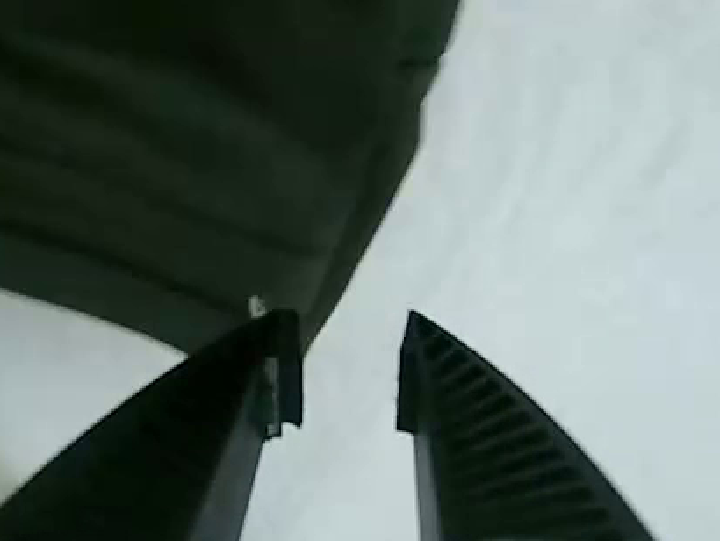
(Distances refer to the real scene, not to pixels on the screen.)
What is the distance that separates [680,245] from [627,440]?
5.6 centimetres

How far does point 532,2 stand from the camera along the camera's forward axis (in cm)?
13.7

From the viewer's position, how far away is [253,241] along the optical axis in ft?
0.565

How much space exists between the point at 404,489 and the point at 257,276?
0.248 ft

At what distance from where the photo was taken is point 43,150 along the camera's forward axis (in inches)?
6.35

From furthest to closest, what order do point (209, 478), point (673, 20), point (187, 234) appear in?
1. point (187, 234)
2. point (673, 20)
3. point (209, 478)

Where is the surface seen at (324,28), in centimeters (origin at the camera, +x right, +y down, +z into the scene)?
(-0.6, -4.4, 14.1)

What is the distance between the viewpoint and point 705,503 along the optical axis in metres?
0.206

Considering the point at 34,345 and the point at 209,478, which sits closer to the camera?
the point at 209,478

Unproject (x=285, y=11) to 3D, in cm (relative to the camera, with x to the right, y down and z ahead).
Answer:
(-1.3, -4.7, 14.0)

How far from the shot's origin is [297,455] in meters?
0.212

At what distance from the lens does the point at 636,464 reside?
20.1 cm

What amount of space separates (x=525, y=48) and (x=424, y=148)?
2.7cm

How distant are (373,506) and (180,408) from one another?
12.9 centimetres

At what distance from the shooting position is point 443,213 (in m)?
0.164

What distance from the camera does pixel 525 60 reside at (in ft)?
0.470

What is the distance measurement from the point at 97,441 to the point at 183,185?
3.08 inches

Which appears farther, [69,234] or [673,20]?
[69,234]

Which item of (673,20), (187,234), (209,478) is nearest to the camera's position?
(209,478)

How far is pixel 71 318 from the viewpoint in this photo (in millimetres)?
192

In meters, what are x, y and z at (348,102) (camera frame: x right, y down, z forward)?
(-0.002, -0.032, 0.149)

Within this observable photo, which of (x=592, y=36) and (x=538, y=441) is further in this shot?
(x=592, y=36)

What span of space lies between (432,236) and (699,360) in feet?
0.214
